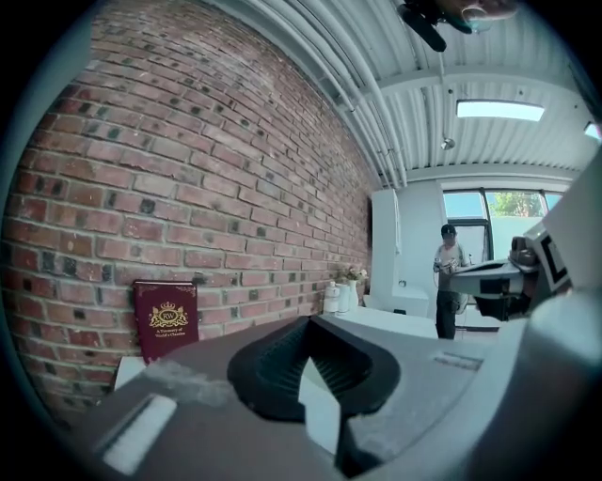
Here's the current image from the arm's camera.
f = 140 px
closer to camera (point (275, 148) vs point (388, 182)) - point (275, 148)
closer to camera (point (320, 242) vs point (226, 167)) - point (226, 167)
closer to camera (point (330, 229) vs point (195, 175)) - point (195, 175)
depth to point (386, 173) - 1995mm
